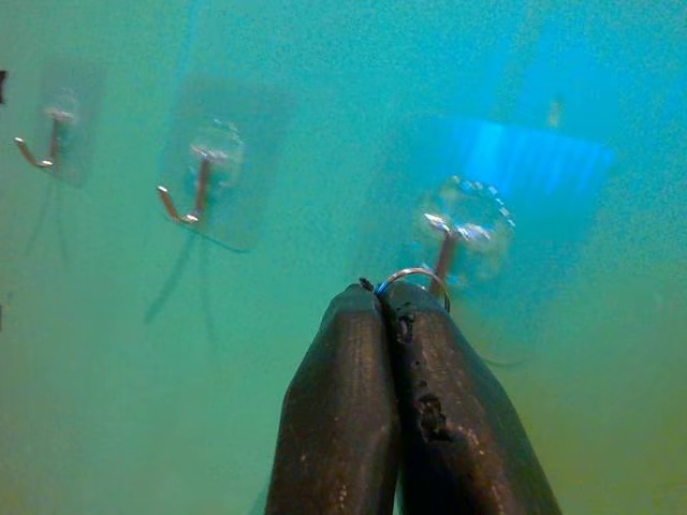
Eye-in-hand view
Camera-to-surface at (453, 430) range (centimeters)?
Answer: 5.9
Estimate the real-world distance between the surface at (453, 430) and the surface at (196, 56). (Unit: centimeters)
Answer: 18.1
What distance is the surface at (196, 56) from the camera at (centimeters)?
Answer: 18.3
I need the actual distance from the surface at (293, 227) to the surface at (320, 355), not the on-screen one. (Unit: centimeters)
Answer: 10.0
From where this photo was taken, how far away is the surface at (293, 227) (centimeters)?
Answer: 16.6
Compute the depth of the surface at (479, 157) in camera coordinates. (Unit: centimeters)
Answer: 13.1
